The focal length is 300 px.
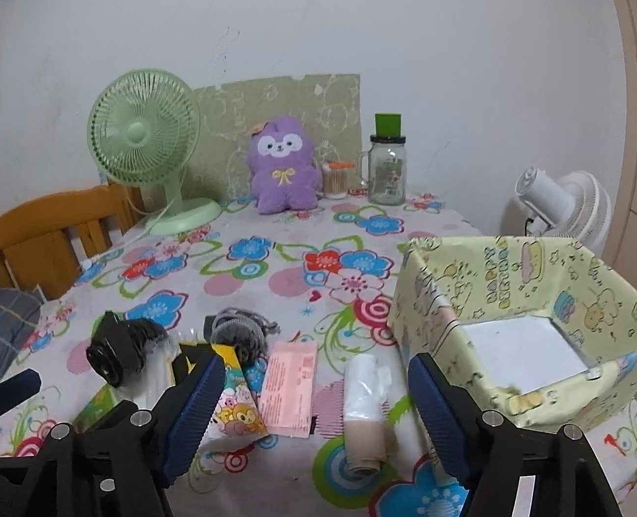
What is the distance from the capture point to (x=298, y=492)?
0.148m

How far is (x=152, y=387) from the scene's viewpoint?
192 millimetres

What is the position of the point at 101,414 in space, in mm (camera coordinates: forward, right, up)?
(148, -150, -104)

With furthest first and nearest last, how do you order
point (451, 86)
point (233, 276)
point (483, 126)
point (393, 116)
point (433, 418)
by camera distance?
point (483, 126) → point (451, 86) → point (393, 116) → point (233, 276) → point (433, 418)

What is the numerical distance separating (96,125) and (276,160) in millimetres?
361

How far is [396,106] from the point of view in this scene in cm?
64.1

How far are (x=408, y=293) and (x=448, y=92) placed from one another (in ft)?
2.155

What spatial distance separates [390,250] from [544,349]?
0.836ft

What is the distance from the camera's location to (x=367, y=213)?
0.566m

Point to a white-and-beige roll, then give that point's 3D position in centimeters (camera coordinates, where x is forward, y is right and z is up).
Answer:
(365, 413), at (18.3, 3.2, -10.4)

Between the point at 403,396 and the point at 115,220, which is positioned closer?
the point at 403,396

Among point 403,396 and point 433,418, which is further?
point 403,396

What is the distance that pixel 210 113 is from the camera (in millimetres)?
616

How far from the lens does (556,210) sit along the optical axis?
1.912ft

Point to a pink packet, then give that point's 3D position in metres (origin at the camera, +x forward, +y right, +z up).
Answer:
(289, 386), at (0.216, -0.022, -0.098)

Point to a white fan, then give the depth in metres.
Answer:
[564,205], 0.570 metres

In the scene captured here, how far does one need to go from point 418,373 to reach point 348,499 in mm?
114

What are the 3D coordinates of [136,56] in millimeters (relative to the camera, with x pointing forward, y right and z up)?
(513, -435, 503)

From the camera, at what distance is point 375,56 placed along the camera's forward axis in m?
0.581

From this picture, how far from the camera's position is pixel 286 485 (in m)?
0.152

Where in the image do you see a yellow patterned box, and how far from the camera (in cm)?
(530,330), 24.6 cm
